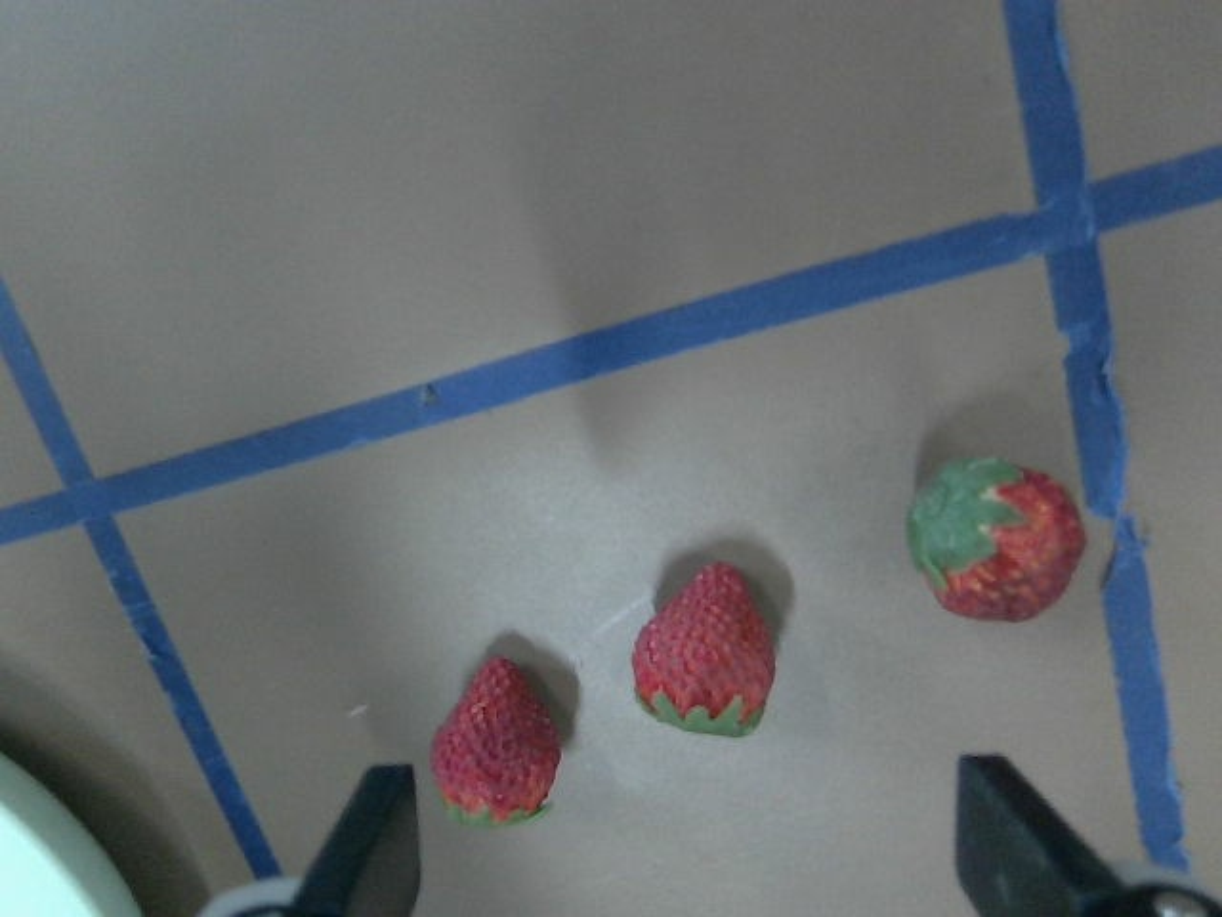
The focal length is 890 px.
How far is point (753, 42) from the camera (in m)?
0.169
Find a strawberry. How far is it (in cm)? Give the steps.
Position in the image: (995, 526)
Endpoints: (995, 459), (995, 619)
Size in the image = 619 − 459 = 160 px
Real size ≈ 3.1 cm
Depth = focal length × real size / size in the image = 890 × 3.1 / 160 = 17.2 cm
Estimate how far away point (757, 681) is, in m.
0.185
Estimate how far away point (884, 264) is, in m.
0.177
